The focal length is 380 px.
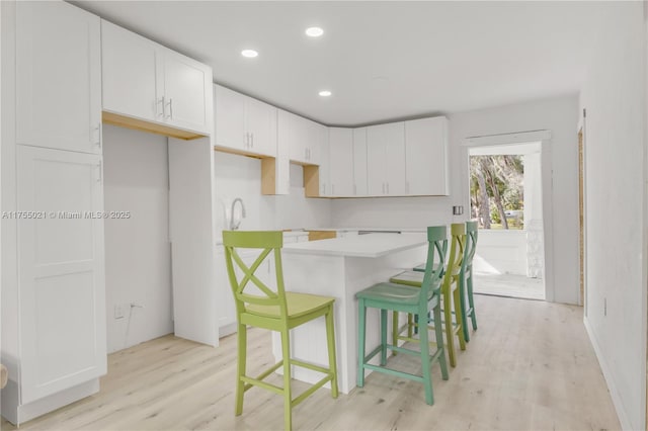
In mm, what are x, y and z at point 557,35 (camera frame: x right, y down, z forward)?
(1729, -1331, 2807)

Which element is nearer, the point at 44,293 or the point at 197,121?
the point at 44,293

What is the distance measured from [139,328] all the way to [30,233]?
5.02 feet

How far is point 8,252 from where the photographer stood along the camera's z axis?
6.42 ft

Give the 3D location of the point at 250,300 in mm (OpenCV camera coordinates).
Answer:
(-384, 448, 1982)

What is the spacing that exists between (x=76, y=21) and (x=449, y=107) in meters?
3.88

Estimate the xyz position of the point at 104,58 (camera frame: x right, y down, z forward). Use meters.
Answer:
(-1.39, -1.00, 2.41)

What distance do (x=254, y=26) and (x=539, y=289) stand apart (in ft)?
16.2

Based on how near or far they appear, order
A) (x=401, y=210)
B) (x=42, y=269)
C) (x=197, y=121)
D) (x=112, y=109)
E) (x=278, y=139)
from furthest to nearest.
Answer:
1. (x=401, y=210)
2. (x=278, y=139)
3. (x=197, y=121)
4. (x=112, y=109)
5. (x=42, y=269)

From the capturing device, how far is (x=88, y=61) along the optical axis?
2309 millimetres

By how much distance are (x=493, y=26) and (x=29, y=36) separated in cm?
285

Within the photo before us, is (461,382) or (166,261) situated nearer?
(461,382)

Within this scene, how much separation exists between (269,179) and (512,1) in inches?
115

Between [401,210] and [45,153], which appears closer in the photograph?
[45,153]

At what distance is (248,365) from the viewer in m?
2.76

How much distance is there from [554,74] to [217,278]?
3.67m

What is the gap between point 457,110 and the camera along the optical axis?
4.83 m

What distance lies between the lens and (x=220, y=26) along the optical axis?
260cm

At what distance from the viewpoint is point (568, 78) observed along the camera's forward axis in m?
3.71

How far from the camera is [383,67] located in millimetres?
3344

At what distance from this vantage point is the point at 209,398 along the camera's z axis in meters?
2.29

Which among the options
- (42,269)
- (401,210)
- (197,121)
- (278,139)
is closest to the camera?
(42,269)

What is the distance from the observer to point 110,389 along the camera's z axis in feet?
7.95
